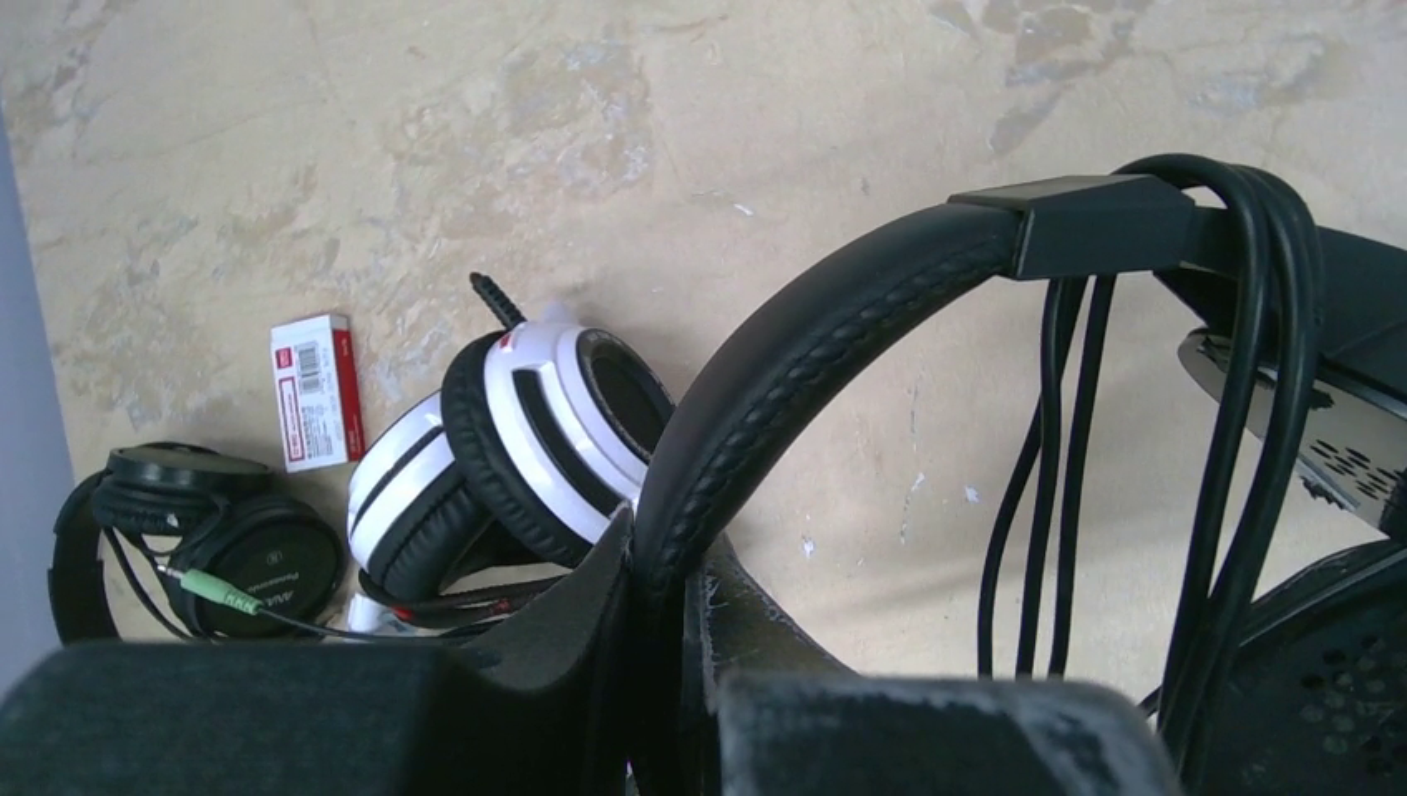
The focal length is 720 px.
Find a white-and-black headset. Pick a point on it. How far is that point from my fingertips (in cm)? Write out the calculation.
Where the fingertips would meet: at (677, 525), depth ≈ 14.8 cm
White-and-black headset: at (495, 476), depth ≈ 23.5 cm
Ahead = object depth − fingertip depth = 23.5 − 14.8 = 8.7 cm
Right of the fingertips ≈ -6.5 cm
Down from the fingertips ≈ -0.1 cm
Total distance = √(ahead² + right² + down²) = √(8.7² + (-6.5)² + (-0.1)²) = 10.9 cm
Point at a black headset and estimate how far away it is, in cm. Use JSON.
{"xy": [193, 496], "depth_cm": 32.2}
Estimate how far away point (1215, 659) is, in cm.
11.6
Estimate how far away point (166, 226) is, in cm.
40.0
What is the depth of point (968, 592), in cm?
29.3
